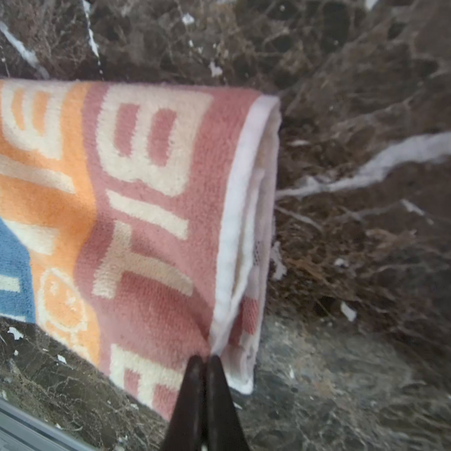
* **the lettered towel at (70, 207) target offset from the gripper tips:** left 5.9 cm, up 4.3 cm, forward 4.6 cm
